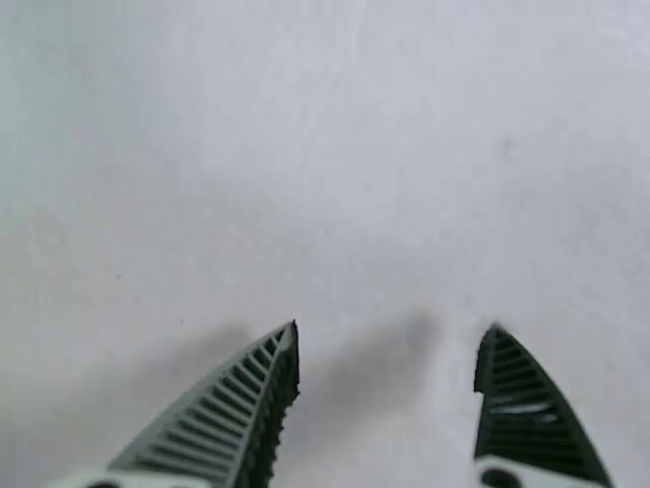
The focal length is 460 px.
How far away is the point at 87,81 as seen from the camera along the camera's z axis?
0.14m

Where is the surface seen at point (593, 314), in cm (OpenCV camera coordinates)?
(8.4, 2.2, 14.5)

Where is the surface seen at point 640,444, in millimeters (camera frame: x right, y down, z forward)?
(99, 63, 144)

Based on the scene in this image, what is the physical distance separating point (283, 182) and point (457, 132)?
5.7 centimetres

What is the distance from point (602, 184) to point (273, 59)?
111 mm

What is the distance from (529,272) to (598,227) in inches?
1.05

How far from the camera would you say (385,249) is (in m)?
0.14

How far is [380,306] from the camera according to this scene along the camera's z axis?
0.14 meters

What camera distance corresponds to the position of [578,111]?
0.482 ft

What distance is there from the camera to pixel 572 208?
14.6cm

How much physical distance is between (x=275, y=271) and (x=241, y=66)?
2.52 inches

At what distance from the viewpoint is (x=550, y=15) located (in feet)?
0.48

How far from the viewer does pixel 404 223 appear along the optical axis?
0.14m

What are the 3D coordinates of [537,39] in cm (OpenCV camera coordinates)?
(6.8, -6.6, 14.7)

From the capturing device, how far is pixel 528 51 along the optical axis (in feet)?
0.48

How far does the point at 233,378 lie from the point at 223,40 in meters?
0.10

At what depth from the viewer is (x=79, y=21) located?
14.0 cm
